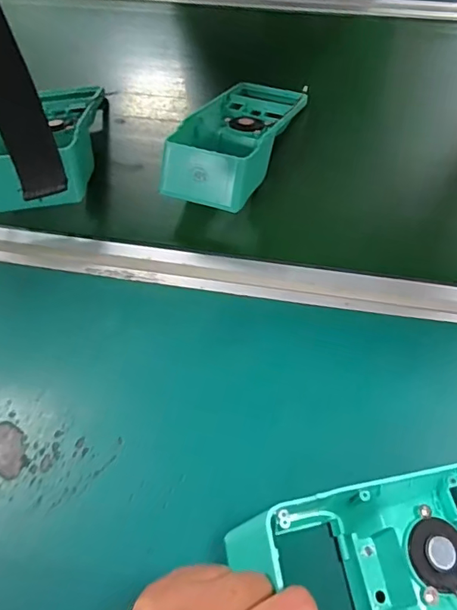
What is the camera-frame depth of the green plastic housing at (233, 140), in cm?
46.0
